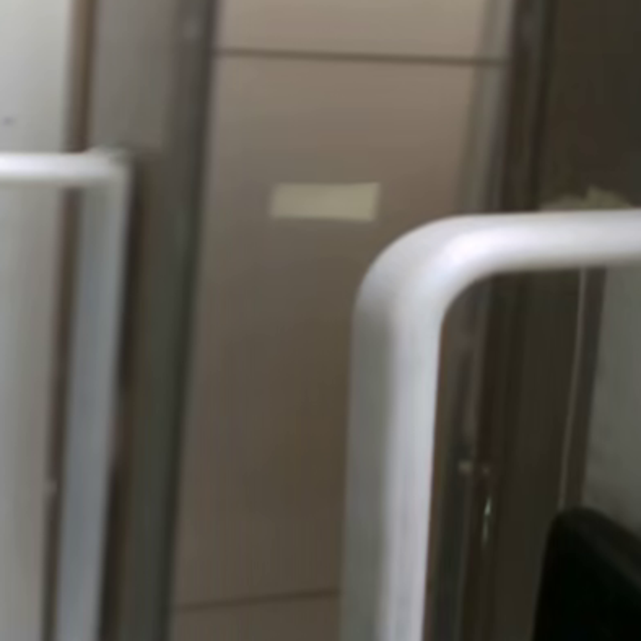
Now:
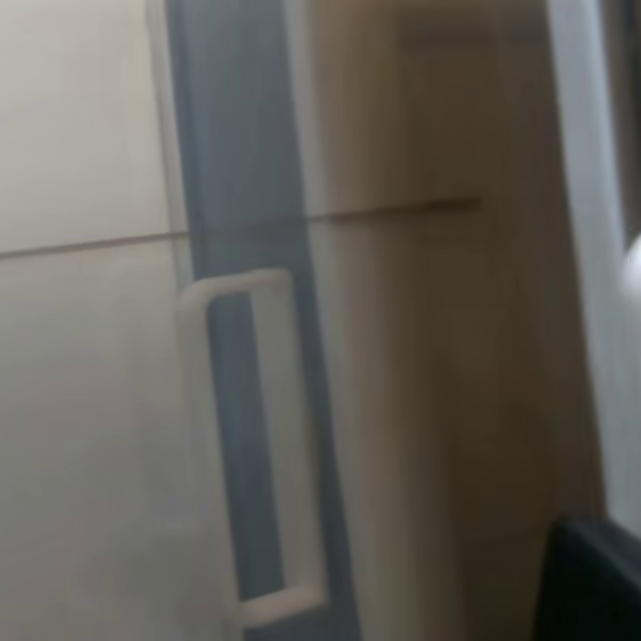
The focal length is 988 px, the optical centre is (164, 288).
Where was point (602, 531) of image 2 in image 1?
on the gripper
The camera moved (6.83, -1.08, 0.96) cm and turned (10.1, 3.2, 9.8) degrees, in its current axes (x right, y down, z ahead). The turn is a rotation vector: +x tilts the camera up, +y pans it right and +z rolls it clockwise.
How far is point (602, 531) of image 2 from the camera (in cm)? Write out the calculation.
In image 1: it moves with the camera, so can't triangulate
Depth ≈ 10.8 cm
